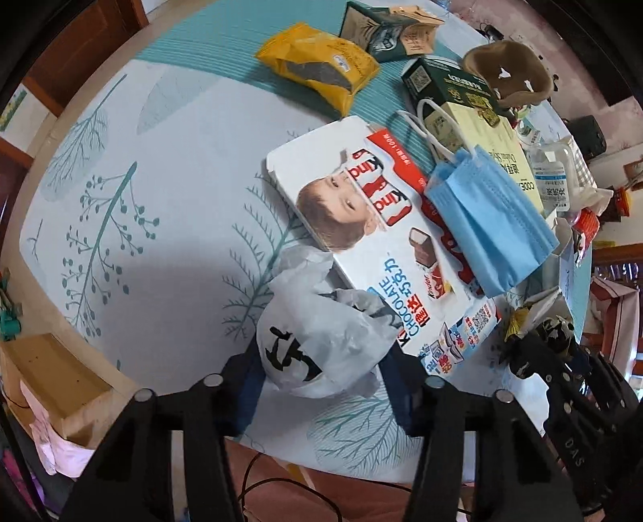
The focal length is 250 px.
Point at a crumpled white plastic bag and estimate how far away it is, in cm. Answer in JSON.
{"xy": [318, 341], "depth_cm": 8.2}
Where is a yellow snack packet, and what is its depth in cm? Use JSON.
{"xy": [318, 64], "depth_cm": 11.1}
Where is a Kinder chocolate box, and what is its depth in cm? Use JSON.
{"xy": [374, 241], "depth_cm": 12.7}
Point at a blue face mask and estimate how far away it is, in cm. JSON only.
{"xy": [486, 225], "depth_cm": 11.6}
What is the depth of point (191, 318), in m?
0.12
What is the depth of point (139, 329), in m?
0.12
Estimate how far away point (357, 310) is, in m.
0.09
